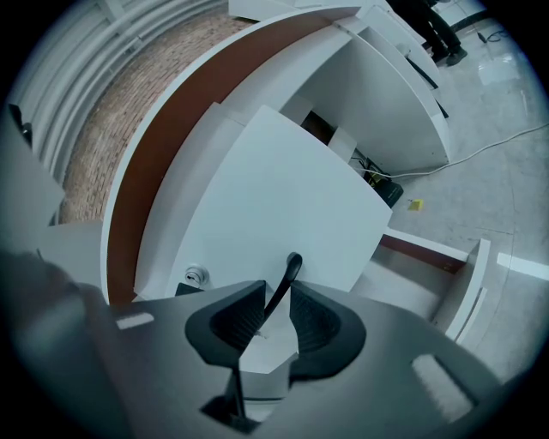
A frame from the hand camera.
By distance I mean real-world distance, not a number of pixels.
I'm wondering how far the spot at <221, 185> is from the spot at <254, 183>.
2.4 centimeters.
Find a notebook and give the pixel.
No notebook in view.
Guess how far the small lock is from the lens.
10.5 centimeters.
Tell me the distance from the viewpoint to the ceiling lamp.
Not in view.
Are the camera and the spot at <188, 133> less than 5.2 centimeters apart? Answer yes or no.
No.
